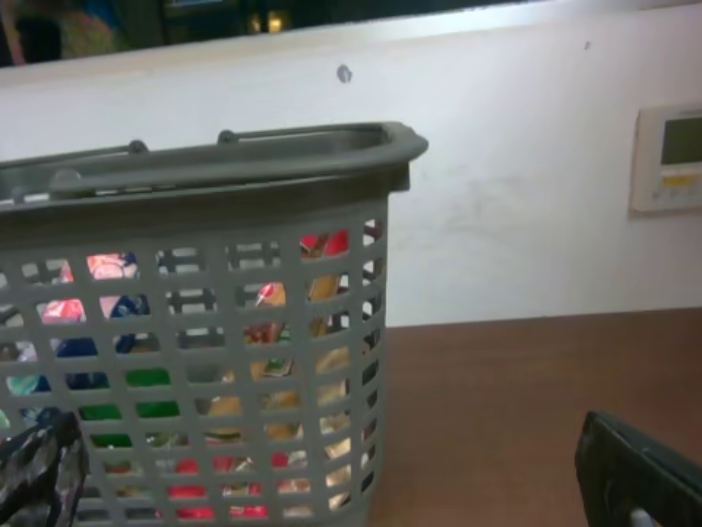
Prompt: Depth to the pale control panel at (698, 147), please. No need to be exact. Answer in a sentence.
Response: The pale control panel at (698, 147) sits about 22 inches away.

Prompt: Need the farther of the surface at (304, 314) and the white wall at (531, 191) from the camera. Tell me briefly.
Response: The white wall at (531, 191).

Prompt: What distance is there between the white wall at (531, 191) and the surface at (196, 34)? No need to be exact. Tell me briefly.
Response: About 18 inches apart.

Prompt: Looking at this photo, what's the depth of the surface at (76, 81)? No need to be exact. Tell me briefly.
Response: About 22 inches from the camera.

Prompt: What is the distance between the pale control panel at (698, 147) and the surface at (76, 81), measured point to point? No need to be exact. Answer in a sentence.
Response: They're about 30 inches apart.

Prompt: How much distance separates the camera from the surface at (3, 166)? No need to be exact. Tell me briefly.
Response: About 17 inches.

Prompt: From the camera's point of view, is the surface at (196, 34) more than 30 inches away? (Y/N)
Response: N

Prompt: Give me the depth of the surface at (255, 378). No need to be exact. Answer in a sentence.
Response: The surface at (255, 378) sits about 11 inches away.

